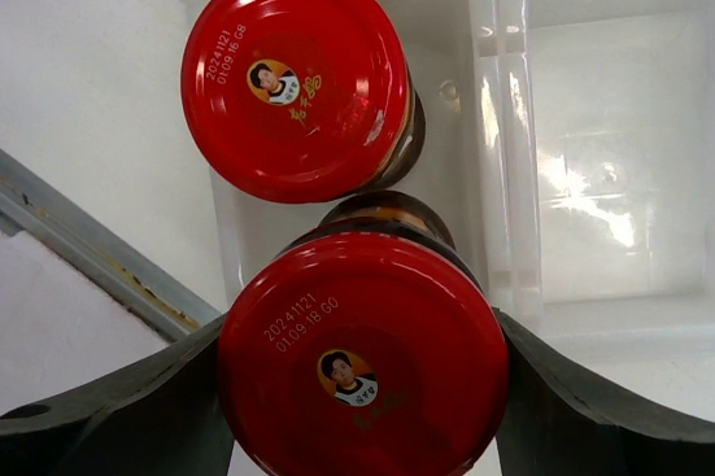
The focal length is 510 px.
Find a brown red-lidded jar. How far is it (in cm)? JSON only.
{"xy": [302, 107], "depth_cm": 14.0}
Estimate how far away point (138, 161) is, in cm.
29.1
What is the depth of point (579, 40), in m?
0.254
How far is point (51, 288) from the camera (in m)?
0.311
